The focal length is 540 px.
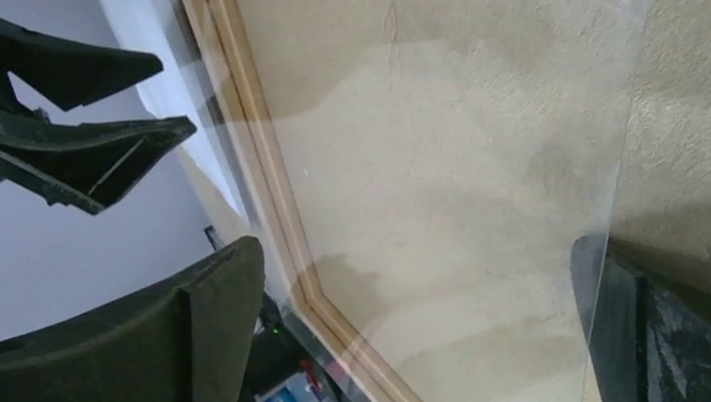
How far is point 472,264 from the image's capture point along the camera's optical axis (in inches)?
8.02

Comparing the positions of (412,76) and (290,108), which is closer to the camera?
(412,76)

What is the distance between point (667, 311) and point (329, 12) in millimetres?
160

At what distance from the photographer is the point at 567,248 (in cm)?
15.1

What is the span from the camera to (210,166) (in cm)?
54.7

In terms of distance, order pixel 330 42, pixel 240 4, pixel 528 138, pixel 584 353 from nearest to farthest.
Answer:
pixel 528 138, pixel 584 353, pixel 330 42, pixel 240 4

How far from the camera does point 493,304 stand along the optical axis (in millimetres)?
205

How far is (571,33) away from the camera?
0.11 meters

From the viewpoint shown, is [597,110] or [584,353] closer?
[597,110]

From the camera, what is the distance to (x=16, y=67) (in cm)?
36.1

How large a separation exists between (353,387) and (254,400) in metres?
0.16

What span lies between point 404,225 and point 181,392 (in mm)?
149

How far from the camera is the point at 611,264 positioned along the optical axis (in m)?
0.12

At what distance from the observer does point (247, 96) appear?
1.110 feet

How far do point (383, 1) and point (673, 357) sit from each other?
13.2cm

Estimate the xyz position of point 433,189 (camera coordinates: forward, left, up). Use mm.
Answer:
(202, -30, 4)

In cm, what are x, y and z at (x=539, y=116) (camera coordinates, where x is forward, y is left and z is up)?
(13.5, -4.8, 2.2)

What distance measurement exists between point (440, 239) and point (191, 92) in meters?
0.32

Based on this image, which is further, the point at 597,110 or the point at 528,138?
the point at 528,138

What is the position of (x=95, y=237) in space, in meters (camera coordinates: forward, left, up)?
(0.781, 0.353, -0.050)

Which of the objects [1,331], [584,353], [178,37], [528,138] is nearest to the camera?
[528,138]

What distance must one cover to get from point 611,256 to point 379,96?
4.36 inches

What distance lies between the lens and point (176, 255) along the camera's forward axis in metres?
0.85
